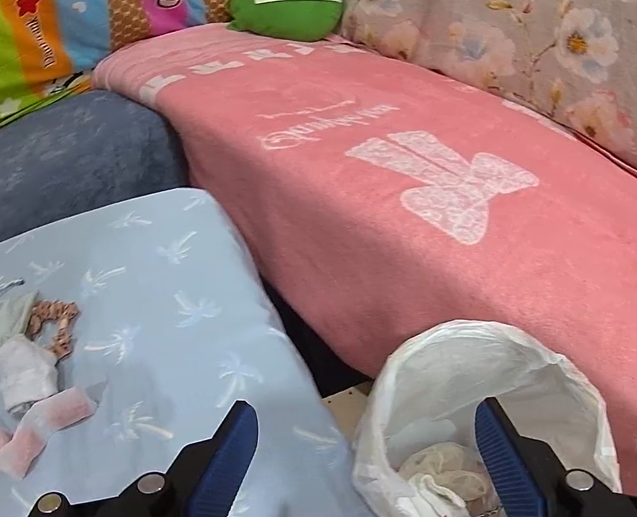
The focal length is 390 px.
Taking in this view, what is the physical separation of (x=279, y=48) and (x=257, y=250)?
602 mm

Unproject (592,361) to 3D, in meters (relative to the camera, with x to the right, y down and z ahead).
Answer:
(0.270, 0.096, 0.303)

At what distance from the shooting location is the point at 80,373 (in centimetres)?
28.7

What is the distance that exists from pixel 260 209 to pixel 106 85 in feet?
2.14

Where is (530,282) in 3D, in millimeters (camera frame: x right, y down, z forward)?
(226, 22, 370)

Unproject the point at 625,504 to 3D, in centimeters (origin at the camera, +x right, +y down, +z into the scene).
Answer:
(6.9, 5.5, 5.3)

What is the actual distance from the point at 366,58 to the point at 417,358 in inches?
34.49

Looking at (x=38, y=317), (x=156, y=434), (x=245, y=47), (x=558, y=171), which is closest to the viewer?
(x=156, y=434)

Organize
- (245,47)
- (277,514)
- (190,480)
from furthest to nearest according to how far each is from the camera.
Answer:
(245,47), (277,514), (190,480)

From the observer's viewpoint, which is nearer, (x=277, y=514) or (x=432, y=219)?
(x=277, y=514)

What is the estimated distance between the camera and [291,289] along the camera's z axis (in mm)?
582

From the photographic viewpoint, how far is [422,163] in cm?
51.8

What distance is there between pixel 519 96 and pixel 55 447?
109.5cm

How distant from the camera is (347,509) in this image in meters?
0.23

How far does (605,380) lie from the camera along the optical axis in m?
0.29

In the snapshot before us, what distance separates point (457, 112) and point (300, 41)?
24.36 inches

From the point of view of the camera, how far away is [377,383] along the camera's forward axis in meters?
0.29

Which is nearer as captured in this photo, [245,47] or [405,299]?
[405,299]

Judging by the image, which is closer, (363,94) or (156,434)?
(156,434)

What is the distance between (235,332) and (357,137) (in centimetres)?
34.8

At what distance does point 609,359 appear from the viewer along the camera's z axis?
0.986 ft

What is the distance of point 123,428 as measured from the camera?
0.26 m

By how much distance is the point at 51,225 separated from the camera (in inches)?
16.70
